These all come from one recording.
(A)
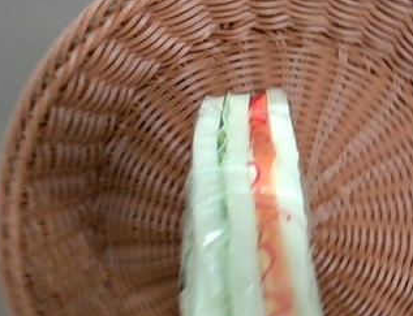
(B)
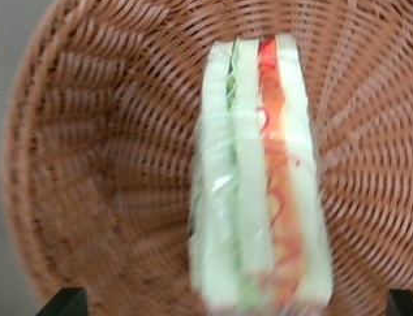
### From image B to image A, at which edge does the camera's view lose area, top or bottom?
Bottom.

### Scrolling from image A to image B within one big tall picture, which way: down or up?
Down.

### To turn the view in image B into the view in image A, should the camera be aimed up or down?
Up.

